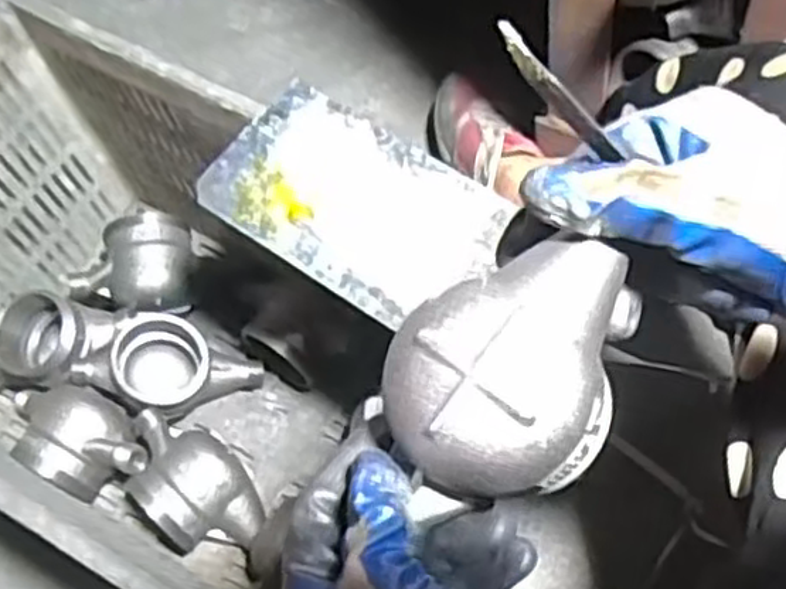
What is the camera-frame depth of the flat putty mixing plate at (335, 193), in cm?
63.2
